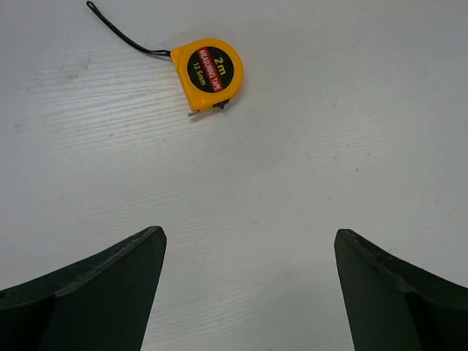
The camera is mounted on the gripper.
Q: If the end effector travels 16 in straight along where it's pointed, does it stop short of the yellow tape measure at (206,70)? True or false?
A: False
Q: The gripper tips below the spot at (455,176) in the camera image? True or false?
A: True
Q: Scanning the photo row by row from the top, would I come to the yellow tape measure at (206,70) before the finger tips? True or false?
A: True
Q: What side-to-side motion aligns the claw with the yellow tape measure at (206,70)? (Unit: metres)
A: Left 0.043 m
